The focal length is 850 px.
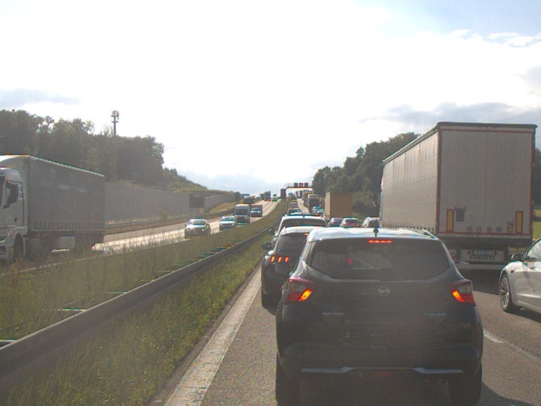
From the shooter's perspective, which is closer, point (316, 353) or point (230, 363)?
point (316, 353)

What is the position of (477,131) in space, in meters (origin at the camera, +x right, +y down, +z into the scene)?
(5.43, -1.80, 21.95)

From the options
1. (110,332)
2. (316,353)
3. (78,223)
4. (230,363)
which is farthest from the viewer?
(78,223)

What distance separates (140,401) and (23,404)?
5.09 ft

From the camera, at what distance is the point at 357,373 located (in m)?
6.58

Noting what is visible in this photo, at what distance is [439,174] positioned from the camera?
70.8 ft

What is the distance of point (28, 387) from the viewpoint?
19.2ft

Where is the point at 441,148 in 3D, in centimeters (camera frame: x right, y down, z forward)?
(438, -133, 2157)

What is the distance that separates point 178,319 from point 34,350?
4.68 m

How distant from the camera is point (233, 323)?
502 inches

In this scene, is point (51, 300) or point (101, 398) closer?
point (101, 398)

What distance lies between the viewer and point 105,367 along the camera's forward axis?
22.6 ft

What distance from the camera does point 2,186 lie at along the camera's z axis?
3416 centimetres

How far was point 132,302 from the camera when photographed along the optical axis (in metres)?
9.49

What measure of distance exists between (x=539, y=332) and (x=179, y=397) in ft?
20.8

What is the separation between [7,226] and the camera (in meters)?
32.7

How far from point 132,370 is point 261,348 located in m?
2.73

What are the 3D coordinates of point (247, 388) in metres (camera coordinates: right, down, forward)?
(-0.21, 1.64, 7.82)

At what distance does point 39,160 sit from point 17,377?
31243 mm

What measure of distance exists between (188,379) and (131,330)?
108cm

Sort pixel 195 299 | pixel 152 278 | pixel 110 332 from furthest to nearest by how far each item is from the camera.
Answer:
pixel 195 299, pixel 152 278, pixel 110 332

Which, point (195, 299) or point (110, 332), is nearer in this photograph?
point (110, 332)

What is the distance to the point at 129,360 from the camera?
7268 mm
